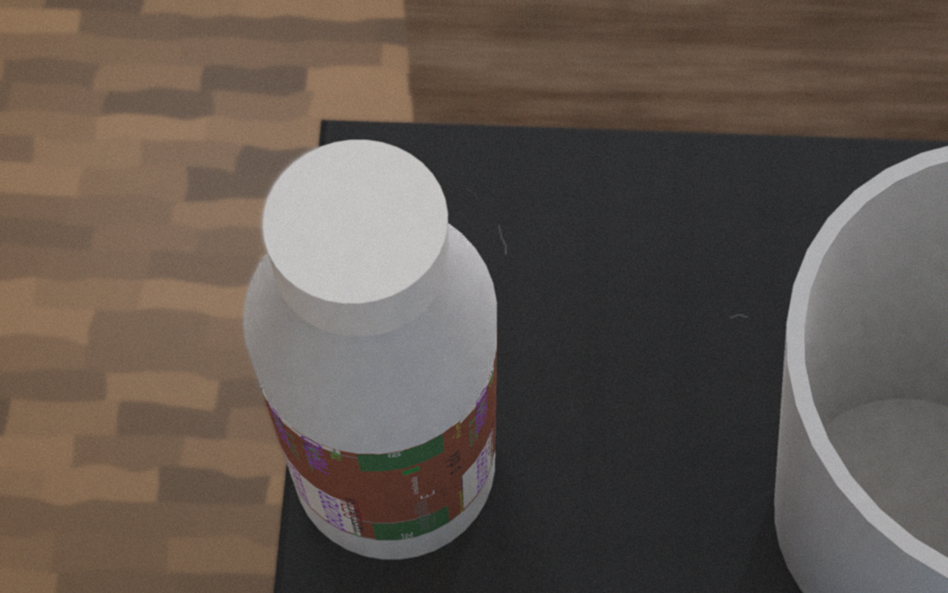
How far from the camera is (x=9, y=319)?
4.200 feet

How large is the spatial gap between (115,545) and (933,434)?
0.936 meters

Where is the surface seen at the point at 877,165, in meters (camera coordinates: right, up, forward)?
(0.101, 0.033, 0.392)

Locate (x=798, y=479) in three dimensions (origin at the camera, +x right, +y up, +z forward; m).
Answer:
(0.060, -0.034, 0.290)

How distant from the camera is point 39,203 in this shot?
132.6cm

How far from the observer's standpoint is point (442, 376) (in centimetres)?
27.4

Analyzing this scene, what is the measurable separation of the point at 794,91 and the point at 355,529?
572mm

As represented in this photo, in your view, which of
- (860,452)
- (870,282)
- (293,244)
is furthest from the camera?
(860,452)

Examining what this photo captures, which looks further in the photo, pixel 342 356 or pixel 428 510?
pixel 428 510

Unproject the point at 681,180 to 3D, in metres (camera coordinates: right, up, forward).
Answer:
(0.052, 0.029, 0.391)

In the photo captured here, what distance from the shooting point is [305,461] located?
30.4cm

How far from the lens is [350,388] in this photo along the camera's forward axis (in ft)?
0.884

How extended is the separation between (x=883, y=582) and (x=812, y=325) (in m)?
0.049

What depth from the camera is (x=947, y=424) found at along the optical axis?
358mm

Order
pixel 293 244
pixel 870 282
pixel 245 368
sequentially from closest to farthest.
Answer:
pixel 293 244 → pixel 870 282 → pixel 245 368

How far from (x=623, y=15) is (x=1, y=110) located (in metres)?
0.756

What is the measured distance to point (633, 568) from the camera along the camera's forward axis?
349 millimetres

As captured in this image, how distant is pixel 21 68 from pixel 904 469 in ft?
3.835

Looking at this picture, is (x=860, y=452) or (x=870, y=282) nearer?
(x=870, y=282)

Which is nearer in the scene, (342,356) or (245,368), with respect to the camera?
(342,356)

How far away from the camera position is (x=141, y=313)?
128.1cm

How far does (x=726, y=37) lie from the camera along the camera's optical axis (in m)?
0.803

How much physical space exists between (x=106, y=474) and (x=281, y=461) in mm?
137
